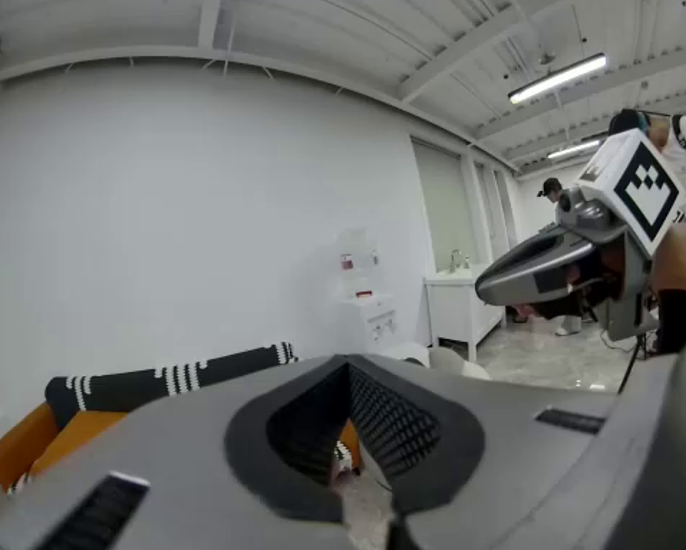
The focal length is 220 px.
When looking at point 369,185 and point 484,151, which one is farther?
point 484,151

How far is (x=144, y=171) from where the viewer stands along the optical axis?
2.912ft

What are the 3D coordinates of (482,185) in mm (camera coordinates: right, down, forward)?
(2529, -1530, 3285)

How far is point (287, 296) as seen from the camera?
4.483ft

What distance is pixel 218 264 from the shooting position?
3.766 ft

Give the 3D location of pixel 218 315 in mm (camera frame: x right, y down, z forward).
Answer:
(-713, 247, 1140)

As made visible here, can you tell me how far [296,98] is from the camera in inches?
55.84

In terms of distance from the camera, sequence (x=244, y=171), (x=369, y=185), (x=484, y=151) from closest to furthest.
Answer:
(x=244, y=171) → (x=369, y=185) → (x=484, y=151)

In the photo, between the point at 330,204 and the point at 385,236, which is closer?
the point at 330,204

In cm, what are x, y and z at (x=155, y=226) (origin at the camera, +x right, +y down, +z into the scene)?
(-105.1, -24.8, 94.8)

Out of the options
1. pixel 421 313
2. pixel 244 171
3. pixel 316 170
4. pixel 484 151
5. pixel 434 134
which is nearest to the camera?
pixel 244 171

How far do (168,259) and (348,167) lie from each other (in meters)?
1.47

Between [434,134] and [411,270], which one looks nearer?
[411,270]

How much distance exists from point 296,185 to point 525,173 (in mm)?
5152

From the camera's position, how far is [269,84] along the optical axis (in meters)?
1.29

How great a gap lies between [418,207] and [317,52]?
5.791 feet

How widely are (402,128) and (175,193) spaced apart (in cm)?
234.9

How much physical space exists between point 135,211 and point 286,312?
1093 millimetres

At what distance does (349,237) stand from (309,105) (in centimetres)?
122.9

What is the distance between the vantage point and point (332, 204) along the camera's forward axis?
156.3 centimetres

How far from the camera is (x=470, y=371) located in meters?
1.23

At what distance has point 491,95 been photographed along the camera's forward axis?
1.88m

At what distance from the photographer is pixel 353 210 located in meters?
1.67
